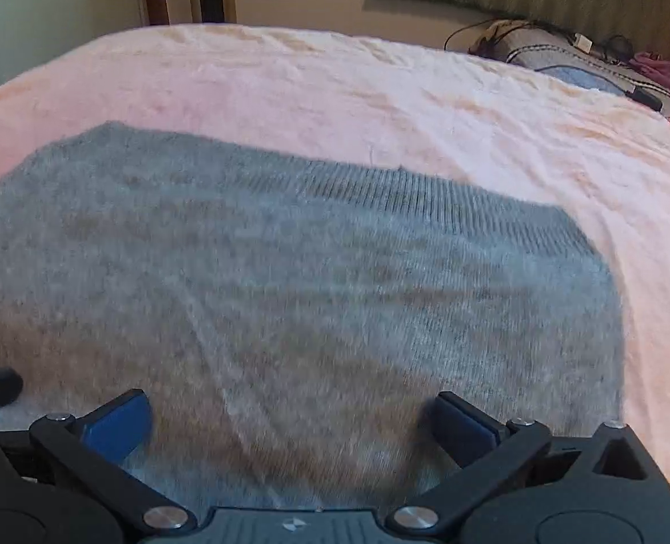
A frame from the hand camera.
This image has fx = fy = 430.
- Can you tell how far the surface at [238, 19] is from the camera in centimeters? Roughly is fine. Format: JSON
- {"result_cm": 121}
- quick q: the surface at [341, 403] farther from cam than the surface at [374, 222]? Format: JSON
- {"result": false}
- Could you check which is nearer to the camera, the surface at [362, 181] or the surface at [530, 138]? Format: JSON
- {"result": "surface at [362, 181]"}
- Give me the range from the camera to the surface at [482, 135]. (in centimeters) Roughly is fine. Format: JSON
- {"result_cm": 35}
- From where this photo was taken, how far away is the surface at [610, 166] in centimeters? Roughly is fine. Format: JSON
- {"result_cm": 33}
